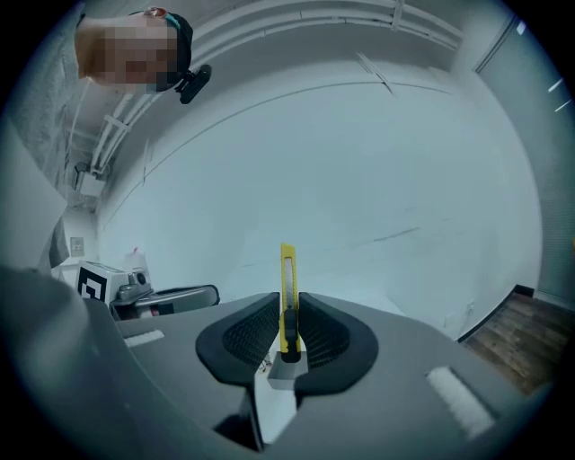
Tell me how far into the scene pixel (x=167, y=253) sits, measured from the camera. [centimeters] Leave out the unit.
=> 92.8
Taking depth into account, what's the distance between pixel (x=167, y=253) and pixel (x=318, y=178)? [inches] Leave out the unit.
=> 52.2
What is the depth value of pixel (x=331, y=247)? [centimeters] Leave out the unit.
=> 65.4
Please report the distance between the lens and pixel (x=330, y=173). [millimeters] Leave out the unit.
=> 670
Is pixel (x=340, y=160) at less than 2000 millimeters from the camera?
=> Yep.
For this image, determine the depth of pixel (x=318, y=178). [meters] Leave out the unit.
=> 0.682
